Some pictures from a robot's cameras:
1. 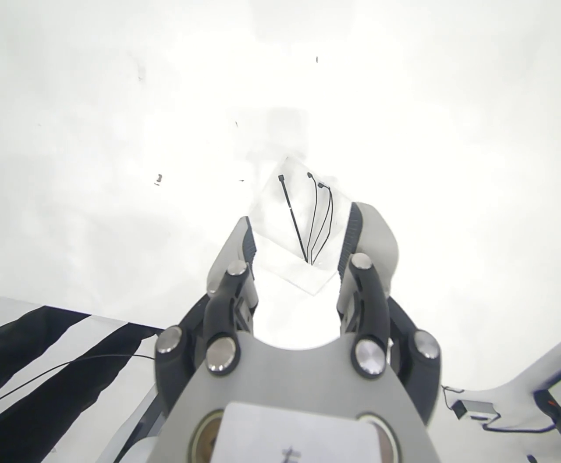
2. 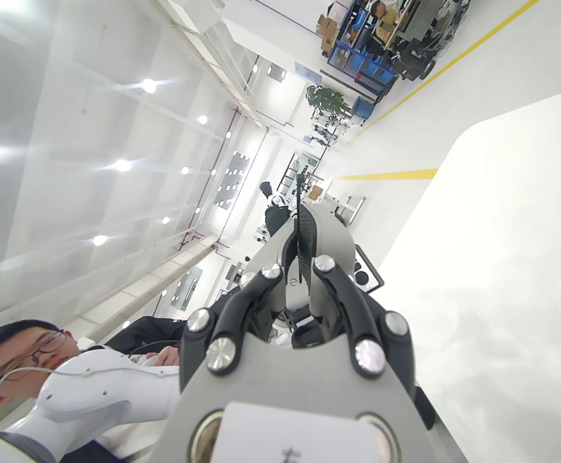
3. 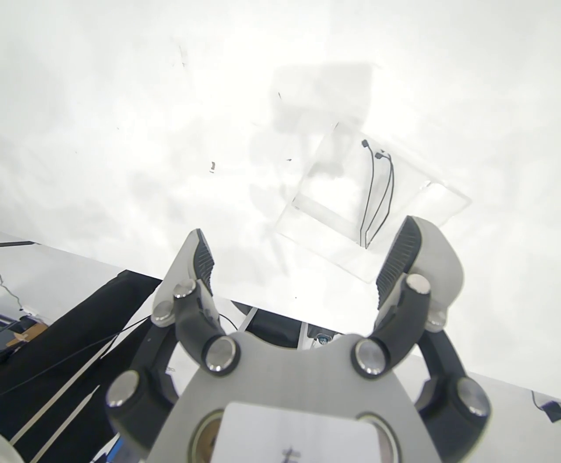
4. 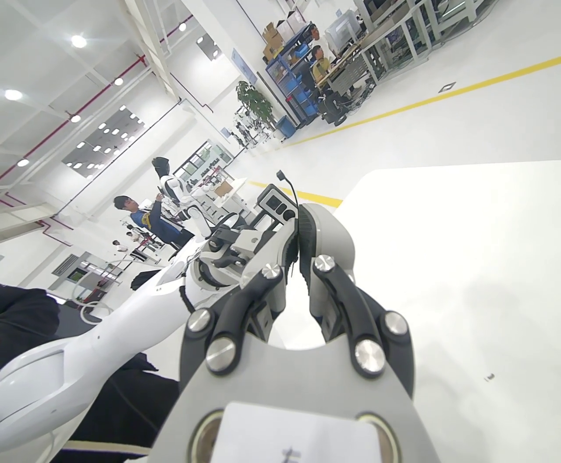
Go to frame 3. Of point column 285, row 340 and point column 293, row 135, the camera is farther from point column 285, row 340.
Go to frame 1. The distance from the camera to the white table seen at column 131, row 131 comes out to 16.6 centimeters.
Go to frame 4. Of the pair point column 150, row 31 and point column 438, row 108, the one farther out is point column 150, row 31.
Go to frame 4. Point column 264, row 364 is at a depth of 5.7 centimeters.
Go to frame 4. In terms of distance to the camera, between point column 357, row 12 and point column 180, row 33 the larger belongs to point column 180, row 33.
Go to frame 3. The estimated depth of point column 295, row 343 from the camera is 67.3 centimeters.
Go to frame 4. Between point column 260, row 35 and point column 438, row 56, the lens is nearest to point column 438, row 56.
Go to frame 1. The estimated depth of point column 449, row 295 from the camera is 23.3 centimeters.
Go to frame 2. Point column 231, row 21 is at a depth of 414.5 centimeters.
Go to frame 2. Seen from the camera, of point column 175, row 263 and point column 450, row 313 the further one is point column 175, row 263.
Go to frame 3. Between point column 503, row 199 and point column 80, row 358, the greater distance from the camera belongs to point column 80, row 358.
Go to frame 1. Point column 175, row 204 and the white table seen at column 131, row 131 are 6.9 centimeters apart.
